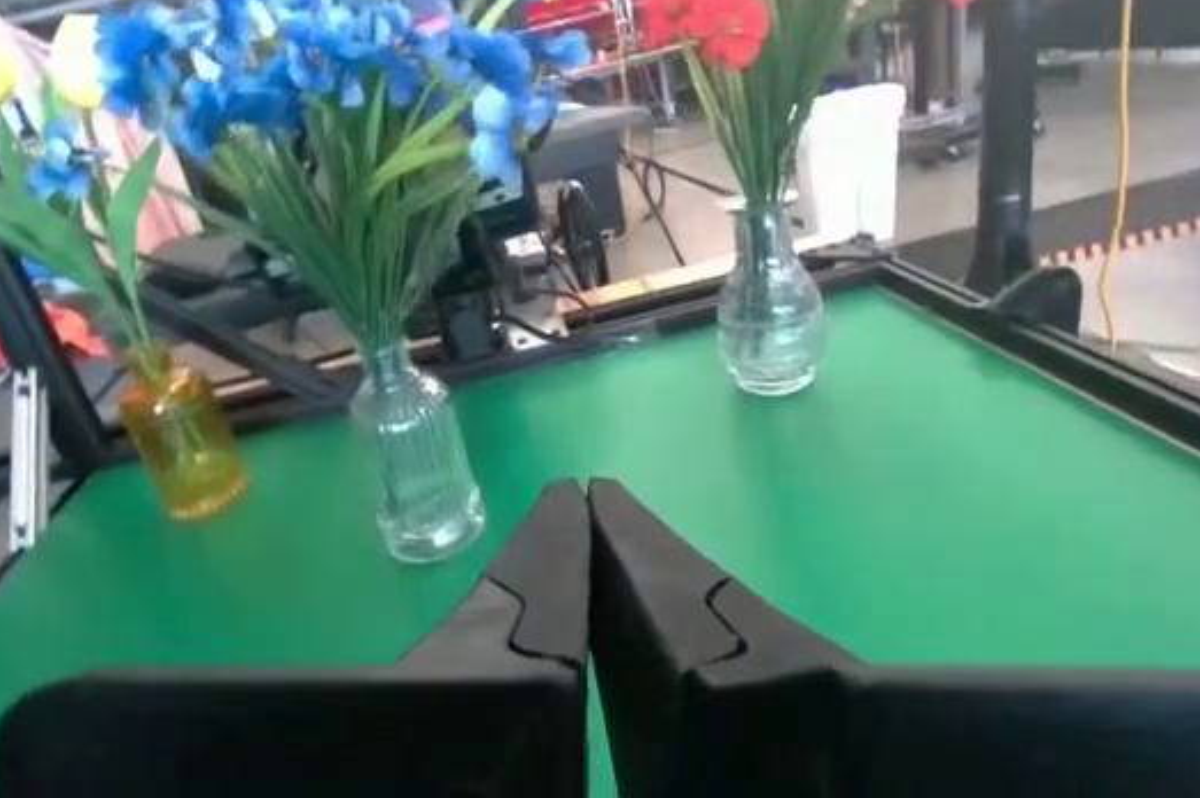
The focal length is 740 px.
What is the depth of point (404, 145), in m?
0.329
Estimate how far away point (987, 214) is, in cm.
233.0
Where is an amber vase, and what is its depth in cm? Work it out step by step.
Pixel: (170, 411)
Edges: (141, 352), (219, 511)
Span in the image = √((219 − 141)² + (511 − 352)²) = 177 px
Physical span ≈ 12.7 cm
Depth = focal length × physical span ÷ span in the image = 740 × 12.7 ÷ 177 = 53.1 cm
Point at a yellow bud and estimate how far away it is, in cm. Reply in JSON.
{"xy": [74, 65], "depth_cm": 38.6}
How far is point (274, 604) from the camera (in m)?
0.437
